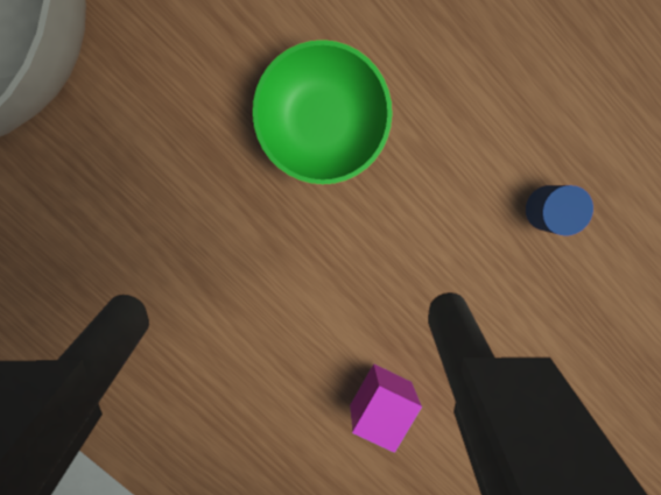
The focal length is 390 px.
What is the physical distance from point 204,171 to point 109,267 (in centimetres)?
10.3

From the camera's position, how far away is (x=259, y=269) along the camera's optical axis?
29.2 centimetres

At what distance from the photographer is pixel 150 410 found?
311 millimetres

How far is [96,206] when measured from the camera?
28.3 centimetres

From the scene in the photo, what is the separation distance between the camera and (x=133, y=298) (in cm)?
13.4

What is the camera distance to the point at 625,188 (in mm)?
283

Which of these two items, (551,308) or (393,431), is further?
(551,308)

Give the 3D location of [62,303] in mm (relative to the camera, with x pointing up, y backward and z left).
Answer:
(-42, -296, 203)

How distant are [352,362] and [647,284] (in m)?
0.236

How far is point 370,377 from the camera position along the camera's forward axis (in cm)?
29.8

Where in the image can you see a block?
(384, 408)

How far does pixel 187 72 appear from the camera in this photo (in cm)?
26.7

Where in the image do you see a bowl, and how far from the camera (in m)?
(322, 112), 0.268 m

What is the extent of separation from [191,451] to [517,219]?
315 mm

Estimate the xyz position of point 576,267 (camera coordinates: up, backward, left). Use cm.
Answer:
(-1.5, -29.3, -18.8)

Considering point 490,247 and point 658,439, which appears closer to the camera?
point 490,247

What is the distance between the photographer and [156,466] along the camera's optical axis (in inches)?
12.60

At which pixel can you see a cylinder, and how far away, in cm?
(560, 209), 26.1 cm

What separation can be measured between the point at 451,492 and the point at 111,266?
1.078 ft
